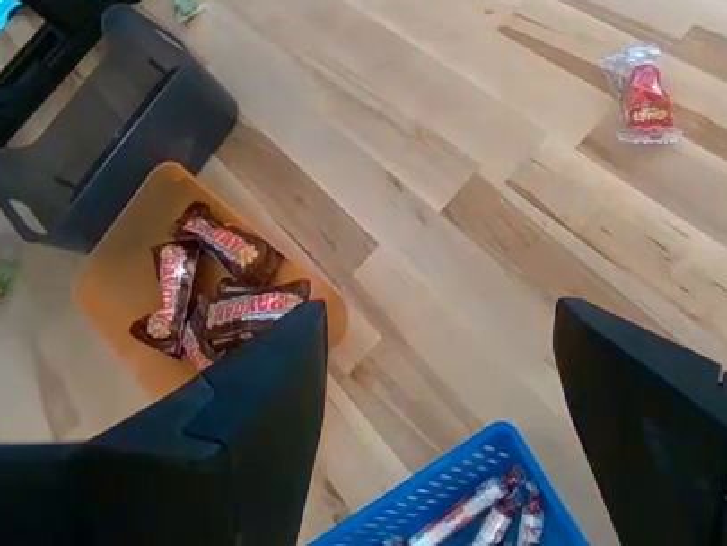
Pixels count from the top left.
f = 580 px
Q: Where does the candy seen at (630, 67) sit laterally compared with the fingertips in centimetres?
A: Right: 14.6 centimeters.
